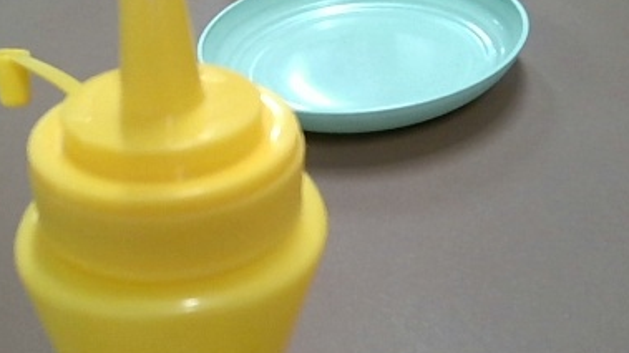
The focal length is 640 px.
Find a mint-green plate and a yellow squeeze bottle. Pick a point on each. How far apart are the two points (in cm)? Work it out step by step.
Mint-green plate: at (370, 47), depth ≈ 41.3 cm
Yellow squeeze bottle: at (175, 226), depth ≈ 7.4 cm
Offset across the image ≈ 12.8 cm
Depth offset = 41.3 - 7.4 = 33.9 cm
Total distance = sqrt(offset across the image^2 + depth offset^2) = sqrt(12.8^2 + 33.9^2) = 36.2 cm
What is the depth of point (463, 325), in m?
0.245
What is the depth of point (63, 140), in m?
0.079
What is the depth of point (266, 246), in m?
0.080
